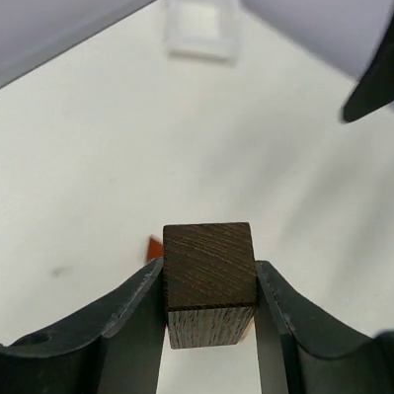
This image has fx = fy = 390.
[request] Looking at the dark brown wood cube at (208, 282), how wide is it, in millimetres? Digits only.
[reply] 29
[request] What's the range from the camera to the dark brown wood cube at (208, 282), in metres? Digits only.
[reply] 0.123
